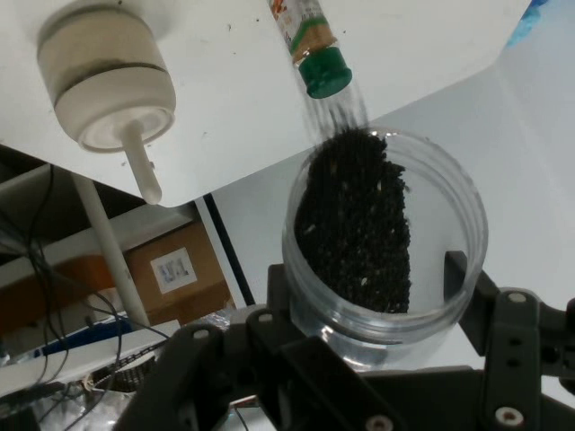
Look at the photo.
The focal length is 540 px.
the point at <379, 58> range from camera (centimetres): 67.2
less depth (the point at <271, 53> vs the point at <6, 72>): point at <6, 72>
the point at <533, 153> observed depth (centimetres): 103.7
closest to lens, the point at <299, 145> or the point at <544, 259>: point at <299, 145>
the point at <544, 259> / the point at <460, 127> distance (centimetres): 30.0
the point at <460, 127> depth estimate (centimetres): 106.8
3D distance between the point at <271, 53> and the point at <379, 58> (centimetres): 18.3
